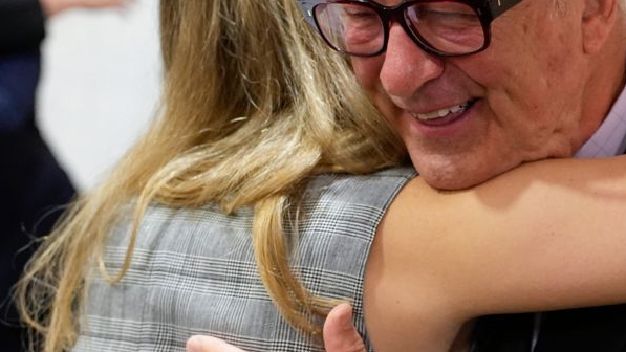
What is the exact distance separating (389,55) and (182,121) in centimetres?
34

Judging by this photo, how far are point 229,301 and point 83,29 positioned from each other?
13.4 ft

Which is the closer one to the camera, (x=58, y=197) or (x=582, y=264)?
(x=582, y=264)

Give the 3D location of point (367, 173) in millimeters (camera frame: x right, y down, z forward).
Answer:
(58, -3, 1233)

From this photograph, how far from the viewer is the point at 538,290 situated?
1069 millimetres

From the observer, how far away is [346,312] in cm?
111

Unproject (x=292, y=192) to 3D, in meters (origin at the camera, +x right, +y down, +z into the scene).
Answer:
(-0.02, 0.02, 1.20)

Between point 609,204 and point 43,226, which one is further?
point 43,226

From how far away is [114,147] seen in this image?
201 inches

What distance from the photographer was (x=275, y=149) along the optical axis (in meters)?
1.24

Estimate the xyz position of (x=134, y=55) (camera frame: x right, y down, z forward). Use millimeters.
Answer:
(-765, -523, 5085)

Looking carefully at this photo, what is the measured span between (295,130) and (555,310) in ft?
1.10

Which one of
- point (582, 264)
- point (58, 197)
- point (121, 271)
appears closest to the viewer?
point (582, 264)

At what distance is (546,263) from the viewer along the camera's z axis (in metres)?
1.07

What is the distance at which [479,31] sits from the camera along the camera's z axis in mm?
1105

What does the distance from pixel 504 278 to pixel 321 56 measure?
35 centimetres

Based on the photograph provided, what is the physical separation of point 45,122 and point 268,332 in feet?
13.4

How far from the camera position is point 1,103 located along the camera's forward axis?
3.44 m

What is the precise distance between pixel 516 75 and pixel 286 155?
0.26 m

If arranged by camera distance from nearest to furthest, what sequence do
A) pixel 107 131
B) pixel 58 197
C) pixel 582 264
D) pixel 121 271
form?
pixel 582 264, pixel 121 271, pixel 58 197, pixel 107 131

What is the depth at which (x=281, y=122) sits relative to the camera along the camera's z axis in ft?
4.24

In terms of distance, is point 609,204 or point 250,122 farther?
point 250,122

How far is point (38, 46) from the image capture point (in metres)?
3.56
